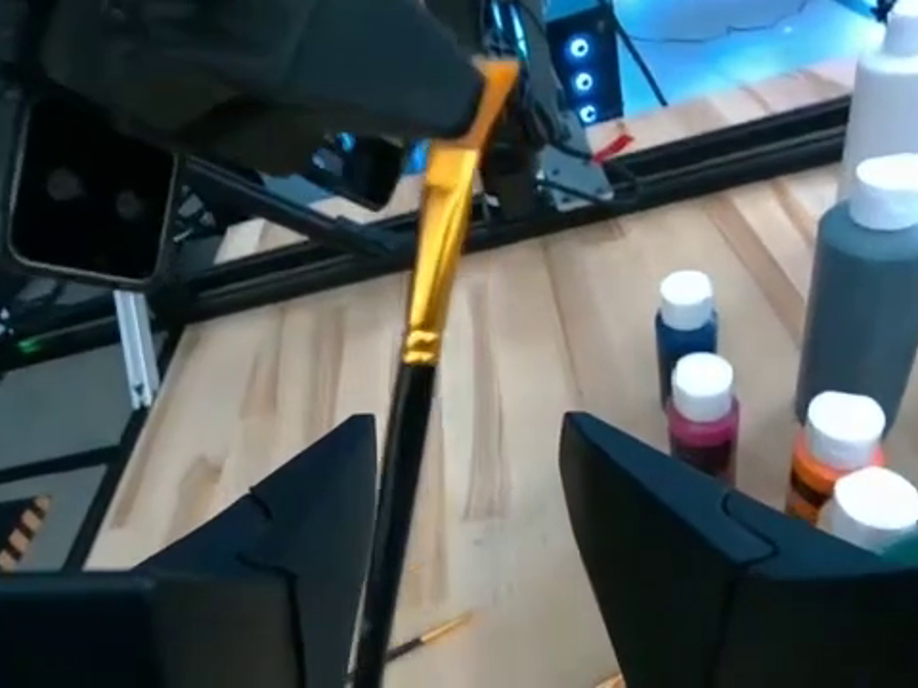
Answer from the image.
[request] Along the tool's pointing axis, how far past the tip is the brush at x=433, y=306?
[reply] The brush at x=433, y=306 is 9 millimeters ahead.
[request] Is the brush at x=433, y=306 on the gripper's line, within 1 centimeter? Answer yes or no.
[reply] no
